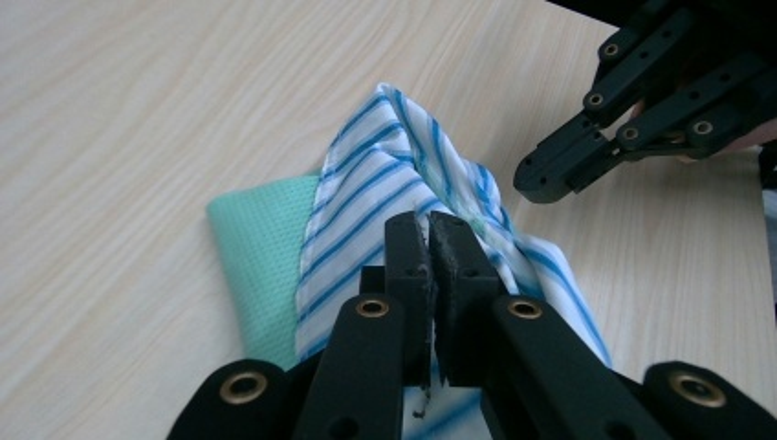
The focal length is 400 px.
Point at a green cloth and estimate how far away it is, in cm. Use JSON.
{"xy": [261, 248], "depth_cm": 17.4}
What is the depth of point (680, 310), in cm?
19.6
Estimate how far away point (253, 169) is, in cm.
20.7
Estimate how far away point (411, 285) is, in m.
0.073
